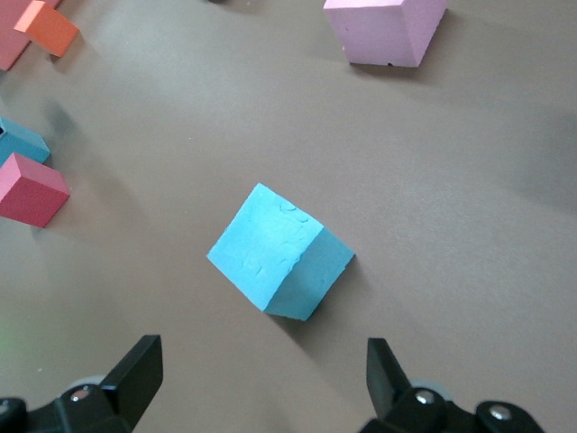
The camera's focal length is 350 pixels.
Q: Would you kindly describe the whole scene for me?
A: Several colourful blocks rest on a plain greyish surface, with a light blue one near the middle. Pink, orange and blue blocks sit along the left side, and a light purple one is at the top right. Two black gripper fingers reach in from the bottom edge.
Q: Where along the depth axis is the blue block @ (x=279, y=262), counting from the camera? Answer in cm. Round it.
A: 21
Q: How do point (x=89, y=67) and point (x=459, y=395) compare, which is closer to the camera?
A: point (x=459, y=395)
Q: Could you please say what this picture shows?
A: It shows a gripper's view of colourful blocks scattered on a smooth greyish surface.
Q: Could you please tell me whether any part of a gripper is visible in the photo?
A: Yes, two black gripper fingers are visible along the bottom edge.
